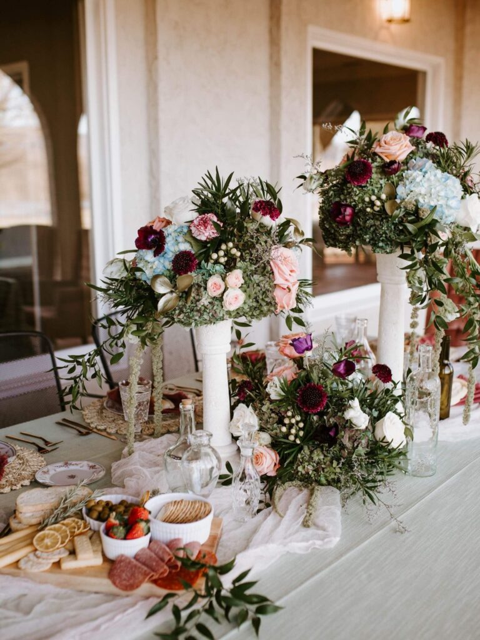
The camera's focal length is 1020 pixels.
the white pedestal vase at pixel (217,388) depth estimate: 2.38m
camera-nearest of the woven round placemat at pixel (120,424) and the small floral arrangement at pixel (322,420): the small floral arrangement
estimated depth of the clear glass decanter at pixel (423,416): 2.40m
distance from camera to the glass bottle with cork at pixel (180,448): 2.16m
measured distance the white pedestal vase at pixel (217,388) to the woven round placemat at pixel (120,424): 0.44m
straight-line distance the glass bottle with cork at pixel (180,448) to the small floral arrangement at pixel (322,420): 0.33m
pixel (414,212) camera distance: 2.35m
